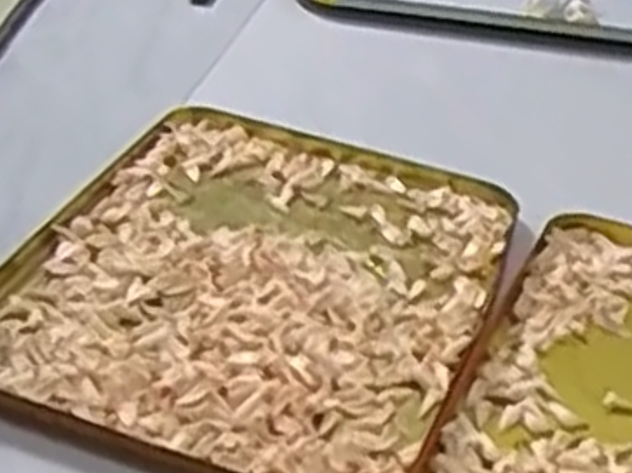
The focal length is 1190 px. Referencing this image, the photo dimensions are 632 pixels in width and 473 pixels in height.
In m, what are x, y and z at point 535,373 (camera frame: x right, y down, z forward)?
(0.096, 0.059, 0.519)

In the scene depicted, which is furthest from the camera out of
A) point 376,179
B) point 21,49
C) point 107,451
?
point 21,49

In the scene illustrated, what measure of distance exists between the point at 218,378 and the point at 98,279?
0.087 metres

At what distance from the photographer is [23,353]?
1.621ft

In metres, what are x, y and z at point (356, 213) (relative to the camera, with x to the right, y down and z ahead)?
(0.021, -0.012, 0.611)

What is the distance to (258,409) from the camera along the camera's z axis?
1.562 feet

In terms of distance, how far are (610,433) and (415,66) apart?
36.8cm

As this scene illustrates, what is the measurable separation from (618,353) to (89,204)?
10.30 inches

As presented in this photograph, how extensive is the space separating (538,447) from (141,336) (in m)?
0.171

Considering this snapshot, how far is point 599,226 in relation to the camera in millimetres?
610

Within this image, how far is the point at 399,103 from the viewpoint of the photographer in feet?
2.600

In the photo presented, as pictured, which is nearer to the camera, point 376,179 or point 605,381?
point 605,381

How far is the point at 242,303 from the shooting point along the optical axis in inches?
20.90

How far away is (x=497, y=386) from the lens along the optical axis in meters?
0.505

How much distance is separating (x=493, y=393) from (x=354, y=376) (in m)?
0.059

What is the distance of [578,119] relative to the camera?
2.664 feet

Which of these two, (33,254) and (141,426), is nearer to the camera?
(141,426)

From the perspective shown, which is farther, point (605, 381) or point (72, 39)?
point (72, 39)

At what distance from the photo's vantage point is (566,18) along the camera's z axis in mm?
817

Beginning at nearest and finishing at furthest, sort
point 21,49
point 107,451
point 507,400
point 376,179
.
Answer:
point 107,451, point 507,400, point 376,179, point 21,49

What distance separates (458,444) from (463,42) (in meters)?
0.409

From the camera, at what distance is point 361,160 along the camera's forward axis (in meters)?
0.650

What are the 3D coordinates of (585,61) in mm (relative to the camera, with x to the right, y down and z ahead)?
(190, -123, 821)
